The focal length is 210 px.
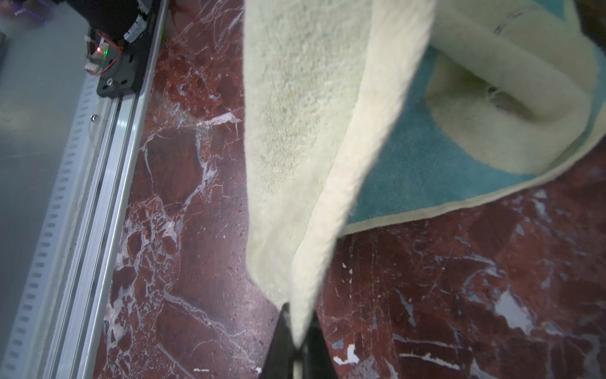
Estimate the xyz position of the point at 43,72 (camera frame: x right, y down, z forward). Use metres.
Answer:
(-0.436, -0.193, 0.369)

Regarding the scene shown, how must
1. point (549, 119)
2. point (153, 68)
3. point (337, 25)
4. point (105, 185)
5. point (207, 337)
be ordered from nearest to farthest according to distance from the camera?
point (337, 25)
point (549, 119)
point (207, 337)
point (105, 185)
point (153, 68)

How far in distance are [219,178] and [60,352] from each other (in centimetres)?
24.0

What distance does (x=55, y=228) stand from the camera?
0.26m

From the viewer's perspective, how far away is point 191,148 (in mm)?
232

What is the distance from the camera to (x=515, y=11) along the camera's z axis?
14.1 cm

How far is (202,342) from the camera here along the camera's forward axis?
179 millimetres

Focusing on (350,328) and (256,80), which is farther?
(350,328)

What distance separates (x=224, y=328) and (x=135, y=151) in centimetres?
21.8

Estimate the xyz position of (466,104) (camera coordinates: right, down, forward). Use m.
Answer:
(0.125, -0.059, 0.155)

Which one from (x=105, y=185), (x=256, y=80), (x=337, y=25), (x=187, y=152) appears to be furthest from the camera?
(x=105, y=185)

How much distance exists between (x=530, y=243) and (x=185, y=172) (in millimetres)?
283

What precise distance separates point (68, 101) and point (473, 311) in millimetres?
532

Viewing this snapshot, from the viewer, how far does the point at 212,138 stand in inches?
8.92

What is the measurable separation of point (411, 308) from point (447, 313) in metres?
0.02

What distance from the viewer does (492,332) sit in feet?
0.42

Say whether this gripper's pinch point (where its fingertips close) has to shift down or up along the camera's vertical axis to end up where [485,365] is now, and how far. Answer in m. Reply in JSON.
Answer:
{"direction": "down", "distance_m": 0.046}

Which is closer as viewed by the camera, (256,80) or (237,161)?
(256,80)

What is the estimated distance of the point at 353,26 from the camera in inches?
2.47

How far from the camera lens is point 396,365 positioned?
0.453ft

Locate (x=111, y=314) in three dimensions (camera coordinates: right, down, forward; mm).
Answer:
(-184, 116, 214)

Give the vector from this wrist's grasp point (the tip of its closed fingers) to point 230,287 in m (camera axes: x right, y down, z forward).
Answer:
(-0.054, 0.027, 0.089)

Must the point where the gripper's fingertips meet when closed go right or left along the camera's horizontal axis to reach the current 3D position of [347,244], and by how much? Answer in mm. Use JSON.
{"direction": "right", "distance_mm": 41}

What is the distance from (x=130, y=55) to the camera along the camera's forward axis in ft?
0.95

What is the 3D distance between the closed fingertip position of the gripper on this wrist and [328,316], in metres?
0.07

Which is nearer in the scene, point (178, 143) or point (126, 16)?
point (178, 143)

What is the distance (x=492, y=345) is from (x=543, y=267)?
54mm
